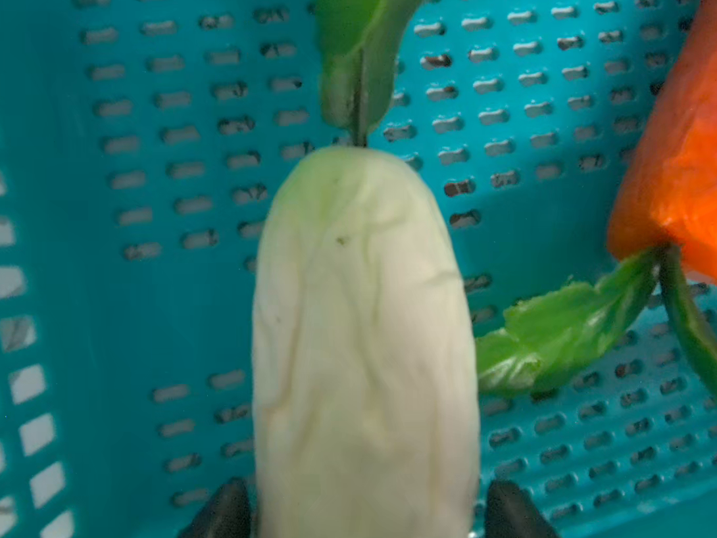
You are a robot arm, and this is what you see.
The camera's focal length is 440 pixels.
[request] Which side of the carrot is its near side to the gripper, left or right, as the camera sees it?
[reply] left
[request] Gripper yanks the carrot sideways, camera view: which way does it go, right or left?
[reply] left
